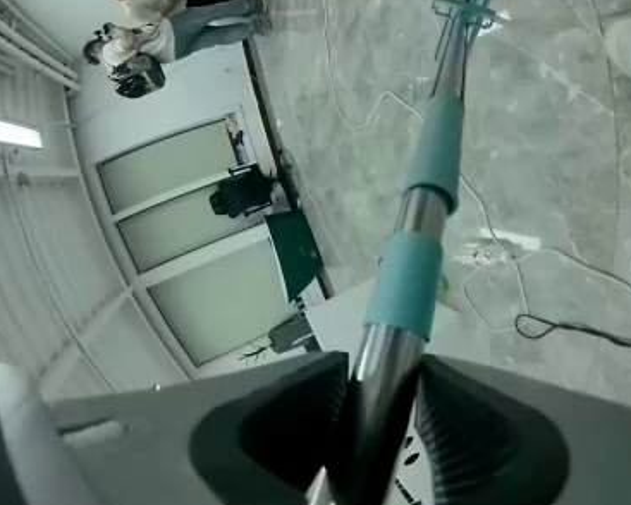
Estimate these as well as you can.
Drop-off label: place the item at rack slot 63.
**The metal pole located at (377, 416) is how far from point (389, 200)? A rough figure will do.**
1.2 m

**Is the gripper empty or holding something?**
Holding something

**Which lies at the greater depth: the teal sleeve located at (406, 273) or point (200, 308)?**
point (200, 308)

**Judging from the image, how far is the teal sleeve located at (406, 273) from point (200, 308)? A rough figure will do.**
4.5 m

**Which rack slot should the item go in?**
The item should go in rack slot 63.

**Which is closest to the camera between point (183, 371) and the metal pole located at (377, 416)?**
the metal pole located at (377, 416)

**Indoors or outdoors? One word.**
Indoors

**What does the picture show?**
A gripper with dark fingers holds a metal pole with teal sections in a room with a grey floor, cables, chairs and a person in the background.

